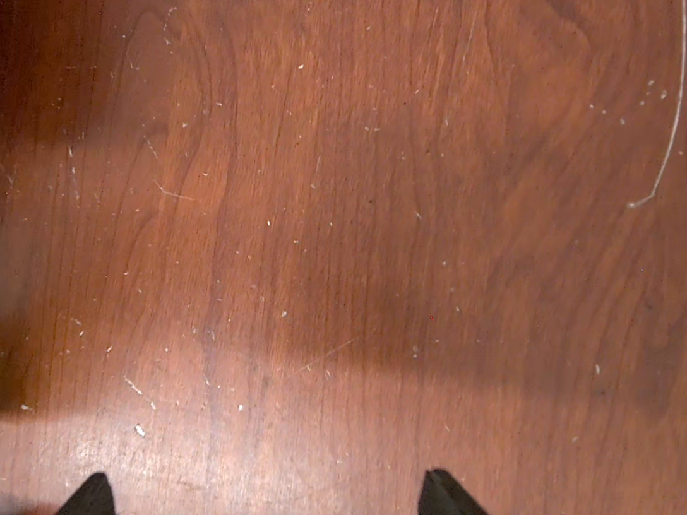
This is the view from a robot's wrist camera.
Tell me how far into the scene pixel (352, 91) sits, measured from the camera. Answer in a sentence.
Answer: From the viewpoint of this photo, pixel (352, 91) is 182 mm away.
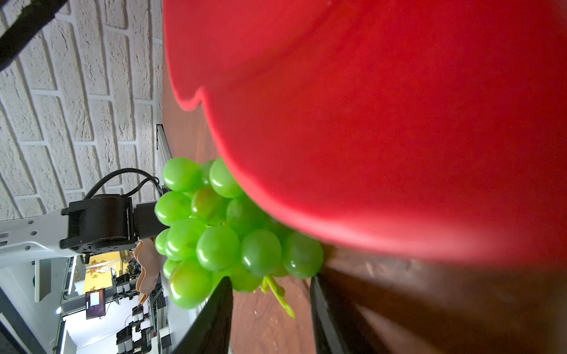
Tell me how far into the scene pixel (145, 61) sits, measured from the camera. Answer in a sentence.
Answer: From the viewpoint of this photo, pixel (145, 61) is 509 mm away.
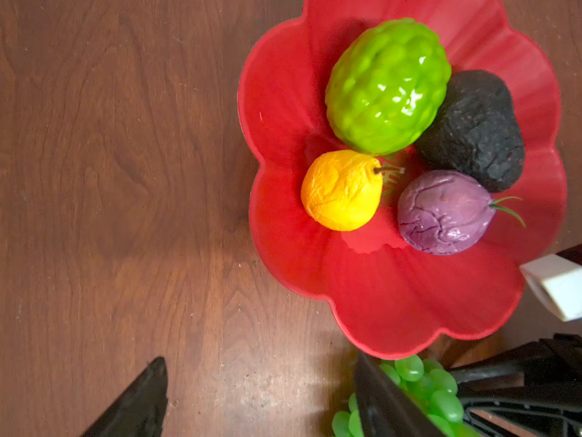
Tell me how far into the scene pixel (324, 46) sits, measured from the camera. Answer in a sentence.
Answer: From the viewpoint of this photo, pixel (324, 46) is 193 mm away.
